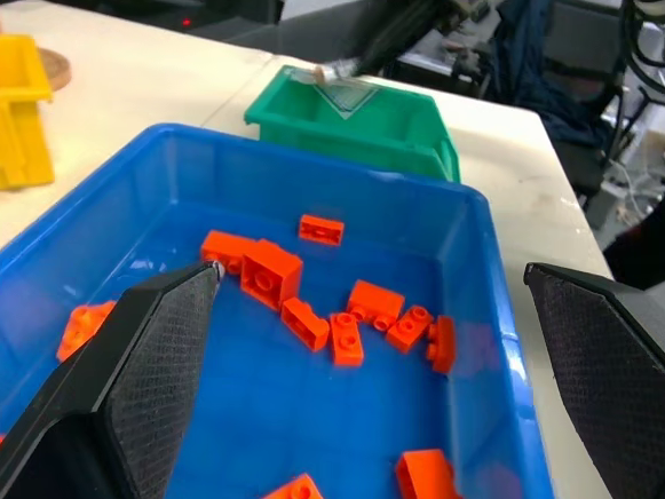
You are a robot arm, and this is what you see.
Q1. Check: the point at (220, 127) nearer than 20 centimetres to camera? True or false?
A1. False.

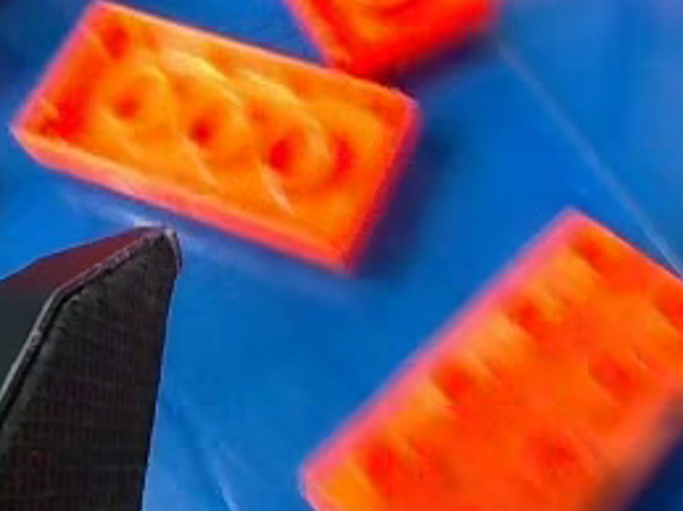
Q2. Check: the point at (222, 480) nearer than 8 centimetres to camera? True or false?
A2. False.

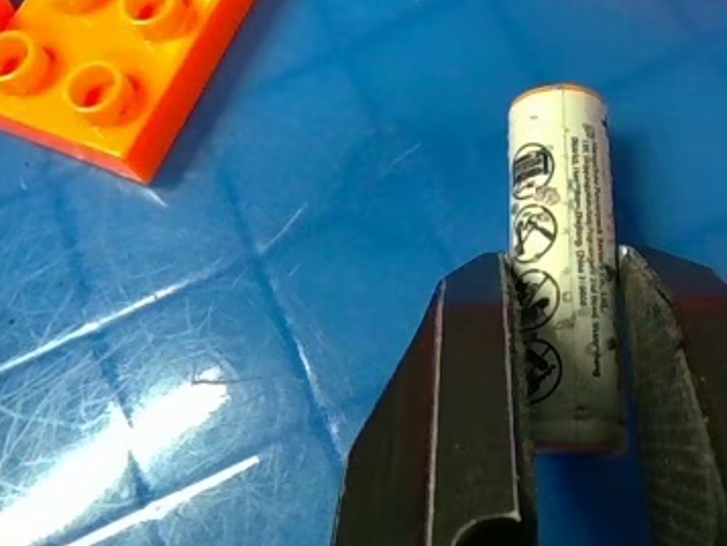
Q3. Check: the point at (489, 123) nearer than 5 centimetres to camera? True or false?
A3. False.

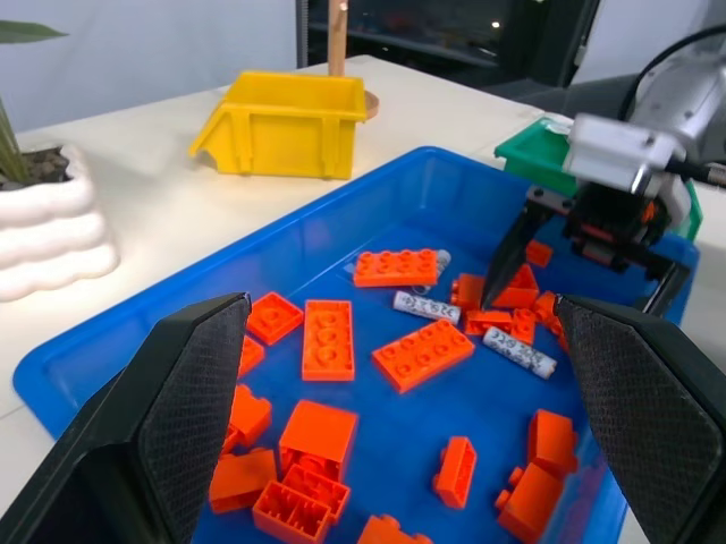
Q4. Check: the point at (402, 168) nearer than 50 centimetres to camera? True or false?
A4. True.

